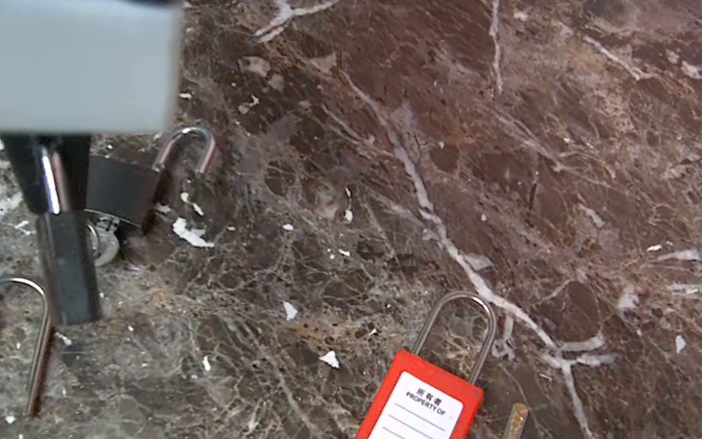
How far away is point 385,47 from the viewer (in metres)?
0.347

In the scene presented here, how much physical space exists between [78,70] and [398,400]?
164mm

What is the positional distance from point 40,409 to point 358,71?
0.216 m

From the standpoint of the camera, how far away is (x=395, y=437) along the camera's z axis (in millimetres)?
206

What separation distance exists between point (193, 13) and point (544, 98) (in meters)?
0.199

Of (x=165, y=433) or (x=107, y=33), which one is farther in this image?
(x=165, y=433)

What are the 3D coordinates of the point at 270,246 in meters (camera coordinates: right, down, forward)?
(-0.035, 0.014, 0.275)

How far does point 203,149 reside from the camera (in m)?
0.303

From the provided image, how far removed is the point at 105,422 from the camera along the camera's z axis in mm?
231

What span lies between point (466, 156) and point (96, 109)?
239mm

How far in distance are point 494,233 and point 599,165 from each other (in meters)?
0.076

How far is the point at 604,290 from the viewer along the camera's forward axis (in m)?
0.264

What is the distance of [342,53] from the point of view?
13.49 inches

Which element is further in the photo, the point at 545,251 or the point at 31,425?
the point at 545,251

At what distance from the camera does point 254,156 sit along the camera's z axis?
30.3 centimetres

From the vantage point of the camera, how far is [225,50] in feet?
1.119

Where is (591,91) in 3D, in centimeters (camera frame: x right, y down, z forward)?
(14.1, -6.8, 33.4)

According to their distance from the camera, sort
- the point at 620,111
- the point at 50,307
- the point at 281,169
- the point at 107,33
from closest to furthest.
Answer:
the point at 107,33, the point at 50,307, the point at 281,169, the point at 620,111

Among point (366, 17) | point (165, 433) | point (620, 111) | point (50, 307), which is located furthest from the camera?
point (366, 17)

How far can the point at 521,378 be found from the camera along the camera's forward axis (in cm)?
24.0

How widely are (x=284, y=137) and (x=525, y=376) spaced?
164 mm

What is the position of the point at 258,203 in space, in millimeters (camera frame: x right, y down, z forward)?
(-42, -5, 288)
